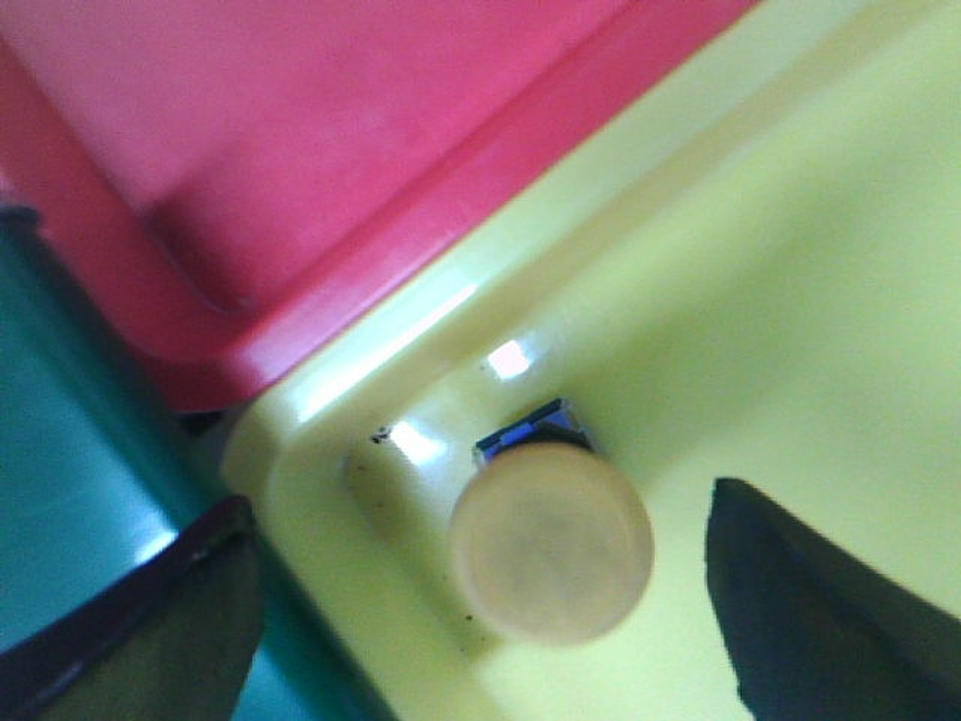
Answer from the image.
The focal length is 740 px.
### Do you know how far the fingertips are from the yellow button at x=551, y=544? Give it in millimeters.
Estimated at 23mm.

